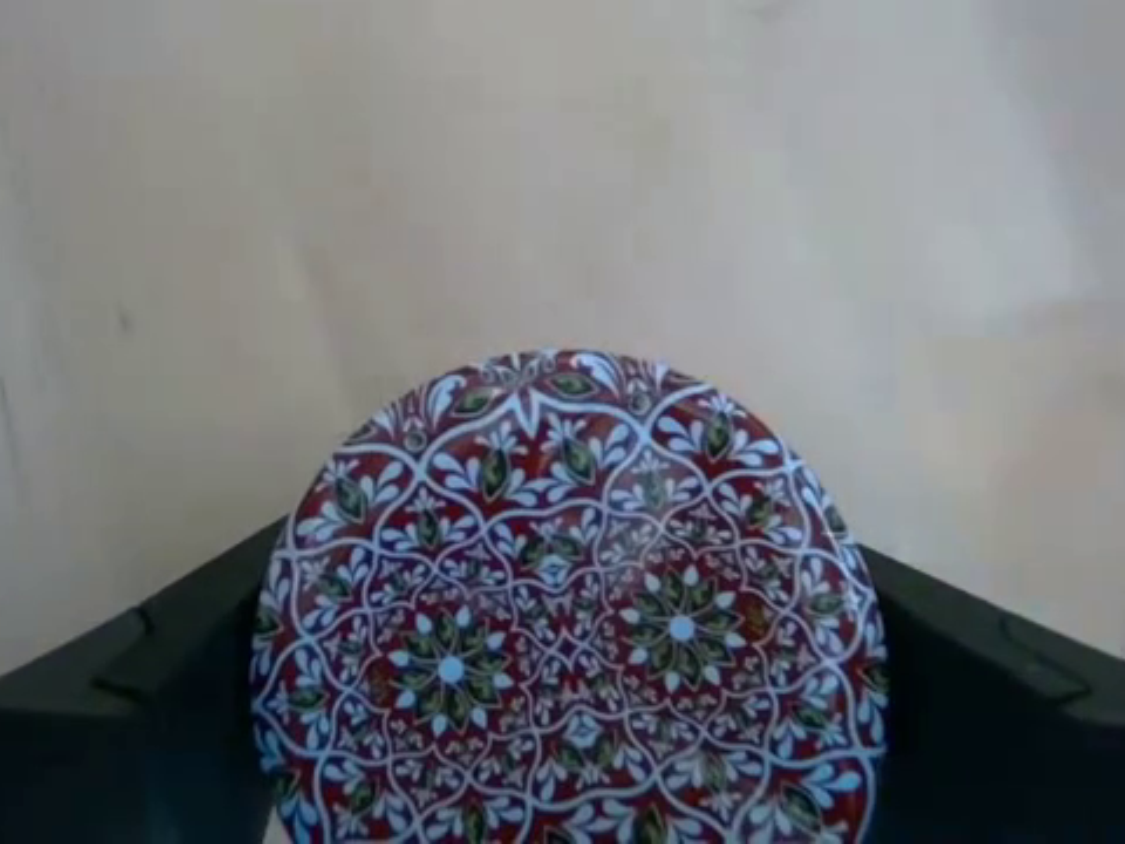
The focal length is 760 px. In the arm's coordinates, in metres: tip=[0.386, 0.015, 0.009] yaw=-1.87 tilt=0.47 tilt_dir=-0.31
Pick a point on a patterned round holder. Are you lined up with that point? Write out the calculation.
Patterned round holder: at (570, 596)
Where the gripper would land: (553, 547)
Gap right in the picture ~ -0.001 m
Gap up in the picture ~ -0.003 m
Picture right, in the arm's axes = (cos(yaw), sin(yaw)) = (cos(-1.87), sin(-1.87)) = (-0.295, -0.956)
Picture up, in the arm's axes = (-sin(yaw), cos(yaw)) = (0.956, -0.295)
Move = gap right * picture right + gap up * picture up = -0.001 * (-0.295, -0.956) + (-0.003) * (0.956, -0.295) = (-0.003, 0.002) m
New position = tip + move = (0.386, 0.015) + (-0.003, 0.002) = (0.383, 0.017) m
Length of the move = sqrt((-0.003)**2 + 0.002**2) = 0.004 m
Lined up (within 0.02 m)? 0.004 < 0.02, so yes
